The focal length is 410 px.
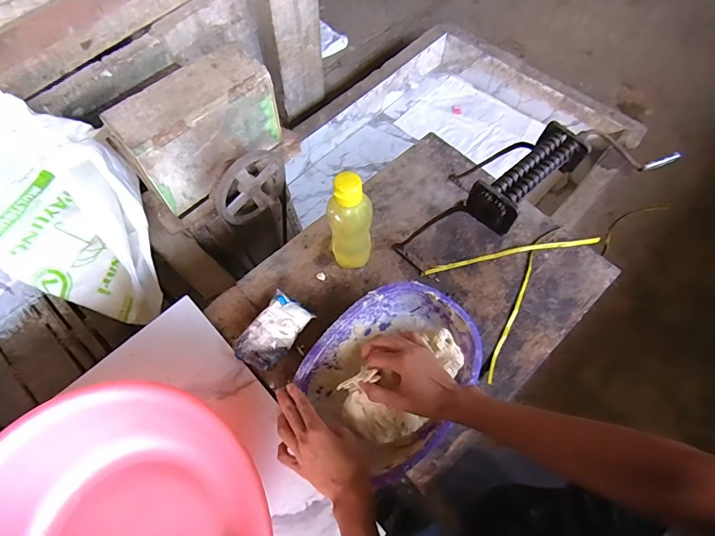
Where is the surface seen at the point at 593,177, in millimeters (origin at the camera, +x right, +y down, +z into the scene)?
(975, -373, 1688)

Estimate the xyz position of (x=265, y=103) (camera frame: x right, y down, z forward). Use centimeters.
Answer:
(-22.5, -40.1, 99.9)

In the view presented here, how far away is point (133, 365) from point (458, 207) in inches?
22.30

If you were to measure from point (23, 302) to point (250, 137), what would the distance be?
0.792 meters

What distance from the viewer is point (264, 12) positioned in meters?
1.613

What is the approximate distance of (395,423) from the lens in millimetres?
578

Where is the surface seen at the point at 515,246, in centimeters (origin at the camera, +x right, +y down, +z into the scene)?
(30.1, -4.1, 77.9)

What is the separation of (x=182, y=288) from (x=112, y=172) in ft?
1.159

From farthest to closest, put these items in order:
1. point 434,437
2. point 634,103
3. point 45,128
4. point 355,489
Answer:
point 634,103, point 45,128, point 434,437, point 355,489

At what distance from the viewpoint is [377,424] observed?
1.876 feet

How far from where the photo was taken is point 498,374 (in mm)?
669

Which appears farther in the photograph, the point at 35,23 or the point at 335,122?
the point at 335,122

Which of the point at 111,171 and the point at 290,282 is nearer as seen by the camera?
the point at 290,282

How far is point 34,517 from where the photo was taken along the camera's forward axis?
543mm

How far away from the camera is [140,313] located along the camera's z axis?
98.3cm

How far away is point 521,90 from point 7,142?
2051 millimetres

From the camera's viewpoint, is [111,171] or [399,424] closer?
[399,424]

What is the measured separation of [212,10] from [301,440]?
5.563 feet

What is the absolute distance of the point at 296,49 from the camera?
177.8 centimetres

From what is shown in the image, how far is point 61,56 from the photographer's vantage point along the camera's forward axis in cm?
132.4

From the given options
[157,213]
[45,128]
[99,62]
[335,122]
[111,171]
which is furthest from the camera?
[335,122]

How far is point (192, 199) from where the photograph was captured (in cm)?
101.5

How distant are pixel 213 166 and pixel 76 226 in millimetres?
396
